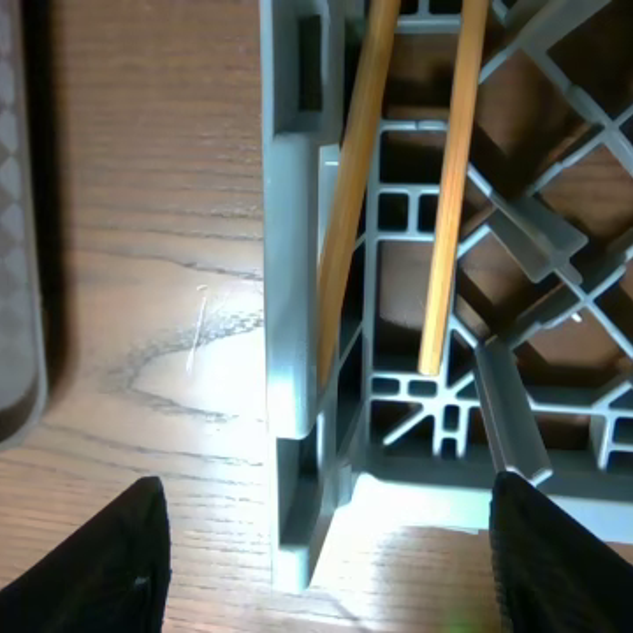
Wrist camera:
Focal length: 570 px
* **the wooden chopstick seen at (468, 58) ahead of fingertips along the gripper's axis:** 11 centimeters
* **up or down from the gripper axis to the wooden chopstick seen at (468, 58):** Up
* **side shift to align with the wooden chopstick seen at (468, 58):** Right: 4 centimeters
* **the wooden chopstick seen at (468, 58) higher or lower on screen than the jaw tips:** Higher
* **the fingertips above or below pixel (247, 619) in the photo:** Above
